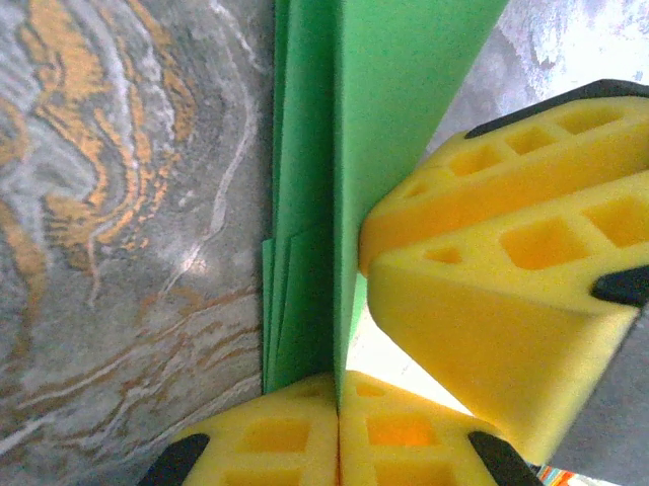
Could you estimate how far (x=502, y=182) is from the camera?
75mm

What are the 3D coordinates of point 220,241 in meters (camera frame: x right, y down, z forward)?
(-0.017, 0.000, 0.061)

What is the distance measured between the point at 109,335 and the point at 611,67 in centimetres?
34.1

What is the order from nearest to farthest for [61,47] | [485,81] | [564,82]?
[61,47] → [485,81] → [564,82]

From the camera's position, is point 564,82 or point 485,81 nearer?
point 485,81

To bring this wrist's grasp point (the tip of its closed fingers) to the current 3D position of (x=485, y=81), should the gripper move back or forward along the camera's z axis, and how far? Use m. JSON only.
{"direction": "forward", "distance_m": 0.025}

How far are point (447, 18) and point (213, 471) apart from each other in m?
0.085

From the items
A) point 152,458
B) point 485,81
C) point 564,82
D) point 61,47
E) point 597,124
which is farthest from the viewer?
point 564,82

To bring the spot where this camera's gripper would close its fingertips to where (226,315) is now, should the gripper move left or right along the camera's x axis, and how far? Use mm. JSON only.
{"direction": "left", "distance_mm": 18}

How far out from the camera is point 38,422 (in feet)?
0.155

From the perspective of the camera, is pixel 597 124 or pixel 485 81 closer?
pixel 597 124

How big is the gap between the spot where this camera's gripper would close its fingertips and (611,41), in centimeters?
28.5

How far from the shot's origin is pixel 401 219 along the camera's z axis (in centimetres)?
7.7

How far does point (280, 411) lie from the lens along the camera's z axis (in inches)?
2.79

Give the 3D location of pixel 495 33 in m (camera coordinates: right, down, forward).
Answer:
(0.048, -0.061, 0.115)

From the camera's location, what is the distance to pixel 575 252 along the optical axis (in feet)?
0.188

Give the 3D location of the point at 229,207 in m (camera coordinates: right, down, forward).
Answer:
(-0.015, -0.006, 0.060)

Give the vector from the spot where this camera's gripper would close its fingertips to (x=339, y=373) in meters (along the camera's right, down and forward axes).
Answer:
(0.000, -0.012, -0.022)

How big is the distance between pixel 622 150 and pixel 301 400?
2.96 inches

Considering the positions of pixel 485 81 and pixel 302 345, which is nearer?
pixel 302 345

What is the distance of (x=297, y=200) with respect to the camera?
0.216ft

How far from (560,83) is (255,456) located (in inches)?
7.95

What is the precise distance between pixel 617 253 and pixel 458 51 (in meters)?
0.051

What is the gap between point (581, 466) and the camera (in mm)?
63

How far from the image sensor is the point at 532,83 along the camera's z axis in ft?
0.500

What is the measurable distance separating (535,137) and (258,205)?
62mm

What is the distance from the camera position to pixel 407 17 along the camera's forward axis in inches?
2.60
